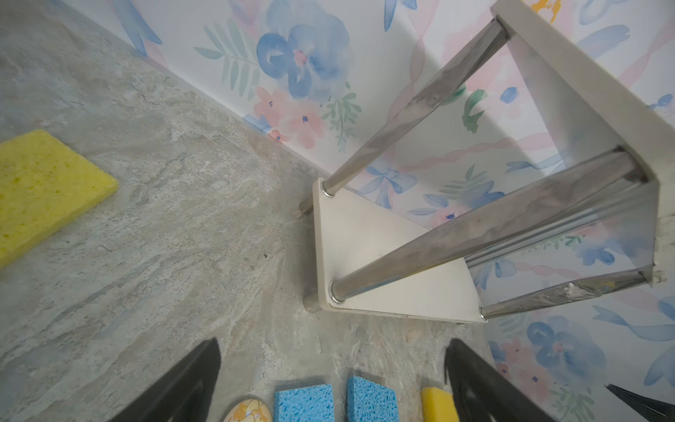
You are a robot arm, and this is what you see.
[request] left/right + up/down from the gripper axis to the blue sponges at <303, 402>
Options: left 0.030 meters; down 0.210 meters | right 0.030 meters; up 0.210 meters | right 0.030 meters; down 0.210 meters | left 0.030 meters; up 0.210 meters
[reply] left 0.030 meters; down 0.210 meters
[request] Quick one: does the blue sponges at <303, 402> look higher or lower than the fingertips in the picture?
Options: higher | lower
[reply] lower
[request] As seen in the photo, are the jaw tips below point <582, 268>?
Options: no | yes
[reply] yes
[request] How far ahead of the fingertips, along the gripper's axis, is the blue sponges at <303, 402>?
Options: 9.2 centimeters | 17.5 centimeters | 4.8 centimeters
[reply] 9.2 centimeters
